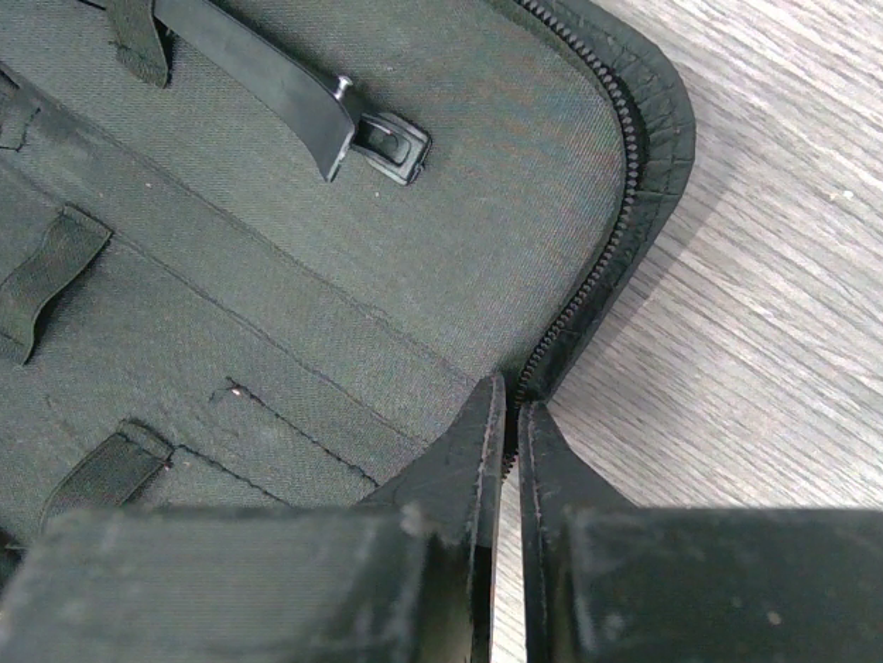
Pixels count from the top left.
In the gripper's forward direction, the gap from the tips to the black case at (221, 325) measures 0.9 inches.
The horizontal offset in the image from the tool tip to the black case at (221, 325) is 3.0 inches left.
